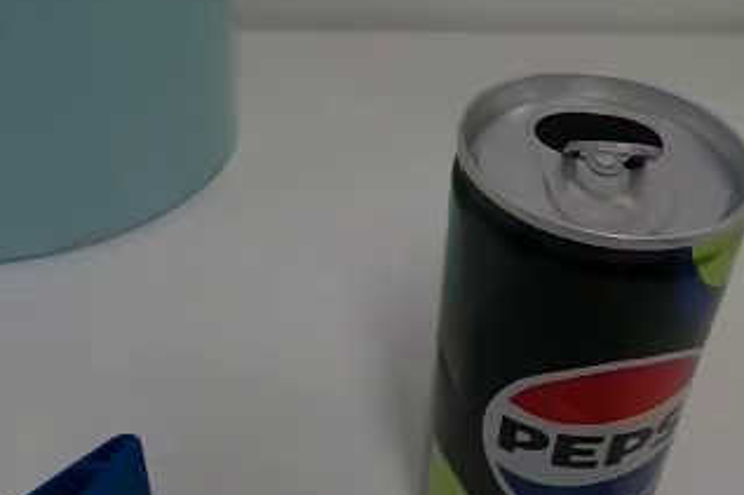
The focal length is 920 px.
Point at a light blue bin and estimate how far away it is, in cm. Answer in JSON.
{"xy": [88, 10], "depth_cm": 24.4}
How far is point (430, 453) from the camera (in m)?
0.20
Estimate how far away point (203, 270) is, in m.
0.28
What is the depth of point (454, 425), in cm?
17.9
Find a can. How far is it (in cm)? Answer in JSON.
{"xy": [587, 261], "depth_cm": 14.1}
